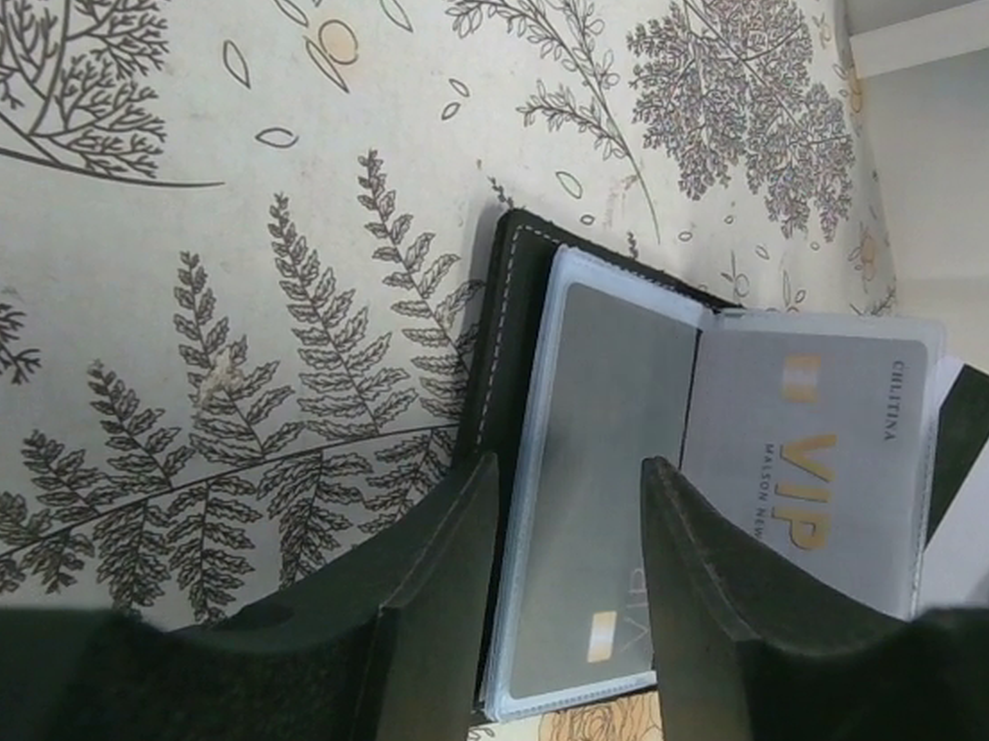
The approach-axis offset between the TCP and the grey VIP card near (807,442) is 1.7cm.
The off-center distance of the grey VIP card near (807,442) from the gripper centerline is 5.2cm to the right.
